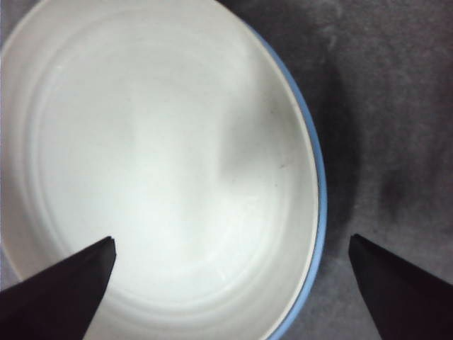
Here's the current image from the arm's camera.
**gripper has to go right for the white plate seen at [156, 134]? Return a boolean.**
false

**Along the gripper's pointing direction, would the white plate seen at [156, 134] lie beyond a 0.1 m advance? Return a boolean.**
false

